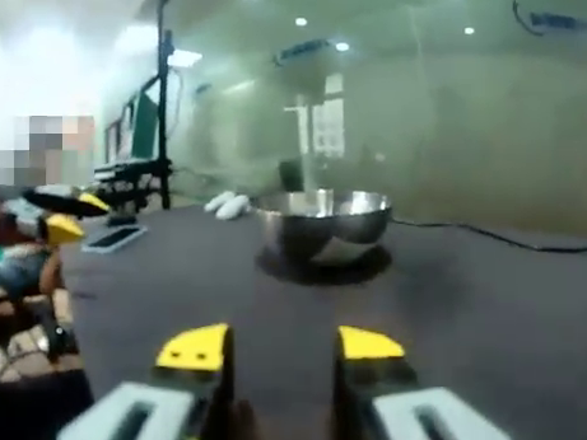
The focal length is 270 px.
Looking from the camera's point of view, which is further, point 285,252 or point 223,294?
point 285,252

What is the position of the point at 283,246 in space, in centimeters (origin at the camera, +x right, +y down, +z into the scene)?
(-1.2, 3.2, 32.3)

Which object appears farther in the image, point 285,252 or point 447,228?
point 447,228

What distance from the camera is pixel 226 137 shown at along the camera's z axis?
1.118 meters

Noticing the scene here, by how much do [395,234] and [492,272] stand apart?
0.753 ft

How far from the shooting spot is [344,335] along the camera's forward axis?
101 millimetres

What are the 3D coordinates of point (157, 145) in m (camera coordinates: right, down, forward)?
(-0.536, -0.291, 0.932)

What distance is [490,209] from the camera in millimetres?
502

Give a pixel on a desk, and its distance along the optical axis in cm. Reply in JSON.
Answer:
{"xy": [131, 168], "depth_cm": 81.0}

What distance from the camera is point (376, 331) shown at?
21.8cm

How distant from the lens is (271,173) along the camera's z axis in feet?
3.190

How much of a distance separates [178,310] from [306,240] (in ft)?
0.522

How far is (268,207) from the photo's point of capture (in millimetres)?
403

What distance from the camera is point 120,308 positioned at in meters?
0.242

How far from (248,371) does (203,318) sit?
8.9cm

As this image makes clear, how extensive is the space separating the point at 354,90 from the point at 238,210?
46.5 centimetres

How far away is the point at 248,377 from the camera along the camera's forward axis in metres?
0.169

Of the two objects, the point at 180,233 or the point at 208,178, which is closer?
the point at 180,233
